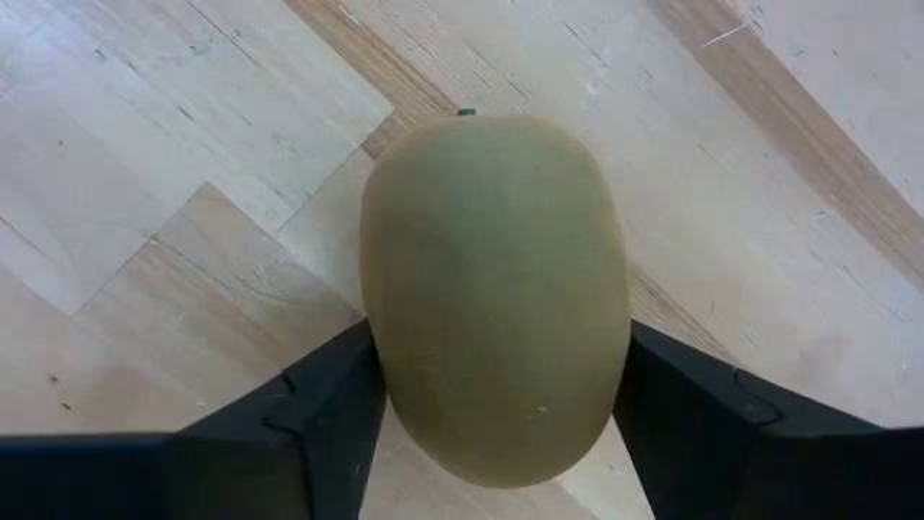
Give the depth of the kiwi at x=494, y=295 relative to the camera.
Looks like 7.6 centimetres.

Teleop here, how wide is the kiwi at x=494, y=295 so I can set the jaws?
Probably around 4.8 centimetres.

